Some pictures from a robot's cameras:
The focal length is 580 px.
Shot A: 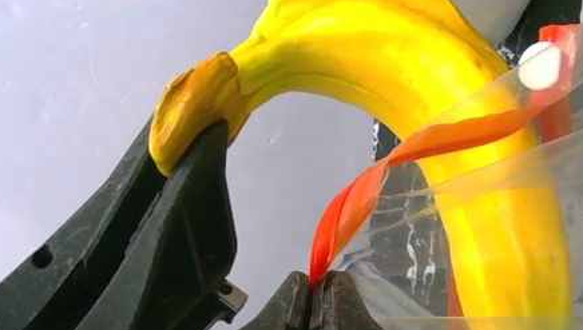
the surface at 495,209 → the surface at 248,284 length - 0.645m
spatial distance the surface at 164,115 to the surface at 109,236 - 0.054m
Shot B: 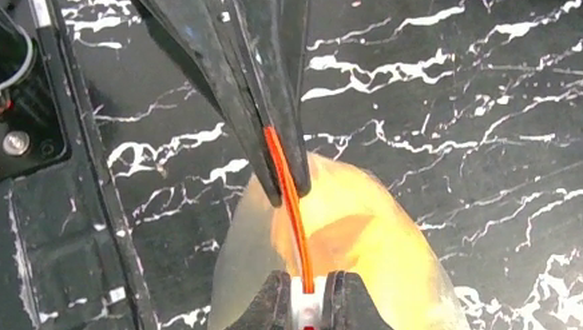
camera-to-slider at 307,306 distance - 0.134m
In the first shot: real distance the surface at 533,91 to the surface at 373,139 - 0.596m
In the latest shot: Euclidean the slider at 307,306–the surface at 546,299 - 0.314m
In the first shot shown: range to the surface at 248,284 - 0.794m
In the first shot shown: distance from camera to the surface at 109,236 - 0.222m
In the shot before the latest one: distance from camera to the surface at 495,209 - 0.179m
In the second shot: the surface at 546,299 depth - 0.387m
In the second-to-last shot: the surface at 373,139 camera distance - 0.769m
